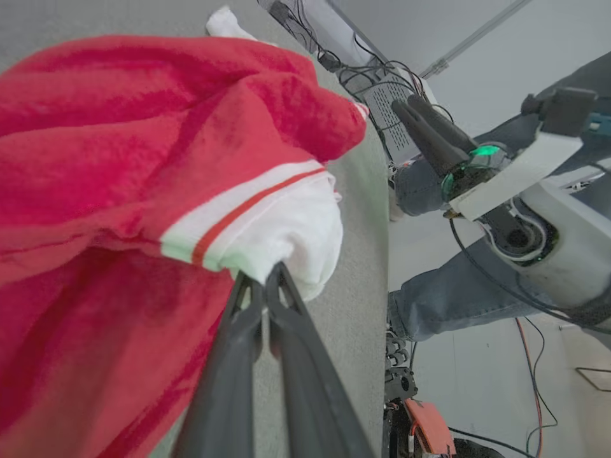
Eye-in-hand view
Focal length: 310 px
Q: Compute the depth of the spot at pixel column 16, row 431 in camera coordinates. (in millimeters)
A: 97 mm
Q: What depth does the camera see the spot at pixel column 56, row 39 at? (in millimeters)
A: 148 mm
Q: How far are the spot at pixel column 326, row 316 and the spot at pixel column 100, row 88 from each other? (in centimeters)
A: 19.7 cm
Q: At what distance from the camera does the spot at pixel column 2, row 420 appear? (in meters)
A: 0.096 m
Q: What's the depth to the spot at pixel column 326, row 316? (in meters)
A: 0.233 m
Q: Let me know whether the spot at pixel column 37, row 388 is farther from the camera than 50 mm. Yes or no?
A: yes
